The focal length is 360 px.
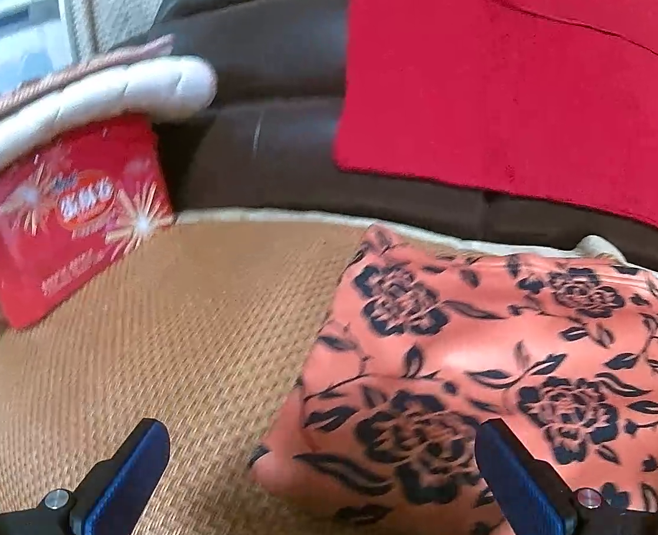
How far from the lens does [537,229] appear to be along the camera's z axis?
44.3 centimetres

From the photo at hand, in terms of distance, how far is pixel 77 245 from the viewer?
0.36 metres

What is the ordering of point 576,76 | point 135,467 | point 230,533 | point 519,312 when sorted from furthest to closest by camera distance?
point 576,76 → point 519,312 → point 230,533 → point 135,467

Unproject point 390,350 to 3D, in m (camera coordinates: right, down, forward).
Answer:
(0.041, 0.054, 0.234)

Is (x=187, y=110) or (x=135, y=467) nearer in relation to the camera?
(x=135, y=467)

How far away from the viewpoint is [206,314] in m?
0.31

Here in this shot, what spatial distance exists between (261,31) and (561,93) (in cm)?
47.0

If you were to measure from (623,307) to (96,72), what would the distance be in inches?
23.38

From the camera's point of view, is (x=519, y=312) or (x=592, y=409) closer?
(x=592, y=409)

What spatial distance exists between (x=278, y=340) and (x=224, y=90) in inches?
18.35

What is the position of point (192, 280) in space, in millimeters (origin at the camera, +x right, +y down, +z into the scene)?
(-142, 11, 359)

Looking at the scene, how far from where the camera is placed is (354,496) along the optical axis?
0.495ft

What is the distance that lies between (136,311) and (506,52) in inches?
22.31

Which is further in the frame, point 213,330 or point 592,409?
point 213,330

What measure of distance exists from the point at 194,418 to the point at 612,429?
27.8cm

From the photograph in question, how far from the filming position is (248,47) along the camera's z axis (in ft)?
1.71

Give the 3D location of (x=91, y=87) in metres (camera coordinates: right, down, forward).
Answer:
(-0.270, -0.221, 0.315)

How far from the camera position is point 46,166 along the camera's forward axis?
30.9cm

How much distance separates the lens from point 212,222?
1.641ft

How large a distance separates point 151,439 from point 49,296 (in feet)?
1.19

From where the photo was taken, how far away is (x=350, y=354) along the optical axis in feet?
0.76

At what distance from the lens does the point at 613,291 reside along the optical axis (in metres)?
0.25

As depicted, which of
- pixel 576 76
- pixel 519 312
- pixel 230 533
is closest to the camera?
pixel 230 533
